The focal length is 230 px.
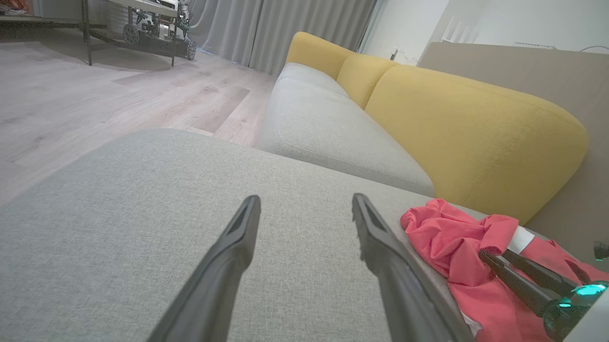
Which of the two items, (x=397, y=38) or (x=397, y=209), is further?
(x=397, y=38)

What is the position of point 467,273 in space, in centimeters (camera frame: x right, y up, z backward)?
(18.6, -10.6, -25.9)

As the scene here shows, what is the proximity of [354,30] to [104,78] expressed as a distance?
308.3 cm

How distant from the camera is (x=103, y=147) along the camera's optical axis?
0.334m

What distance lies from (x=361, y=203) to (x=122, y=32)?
10.271 feet

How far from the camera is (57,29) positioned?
190.8 cm

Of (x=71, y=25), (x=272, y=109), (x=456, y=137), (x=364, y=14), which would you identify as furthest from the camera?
(x=364, y=14)

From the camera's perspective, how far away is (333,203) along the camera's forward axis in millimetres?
352

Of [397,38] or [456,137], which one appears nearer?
[456,137]

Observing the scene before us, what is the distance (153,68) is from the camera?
1866 mm

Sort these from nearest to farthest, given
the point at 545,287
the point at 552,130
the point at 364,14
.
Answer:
the point at 545,287
the point at 552,130
the point at 364,14

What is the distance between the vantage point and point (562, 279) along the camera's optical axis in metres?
0.243

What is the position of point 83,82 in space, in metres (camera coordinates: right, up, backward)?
(-1.233, 0.552, -1.236)

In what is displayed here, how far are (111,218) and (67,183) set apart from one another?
0.284 ft

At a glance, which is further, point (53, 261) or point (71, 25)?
point (71, 25)

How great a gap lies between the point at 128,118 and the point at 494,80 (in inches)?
68.47

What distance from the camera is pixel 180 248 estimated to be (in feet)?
0.697

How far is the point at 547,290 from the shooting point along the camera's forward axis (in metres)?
0.220

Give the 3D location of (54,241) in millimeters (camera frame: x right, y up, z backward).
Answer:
(-212, -51, -186)

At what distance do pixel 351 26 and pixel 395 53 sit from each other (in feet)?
4.934

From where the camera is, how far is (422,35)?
174.3 centimetres

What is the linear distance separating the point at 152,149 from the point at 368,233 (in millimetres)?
366

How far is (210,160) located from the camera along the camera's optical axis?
35.6 cm
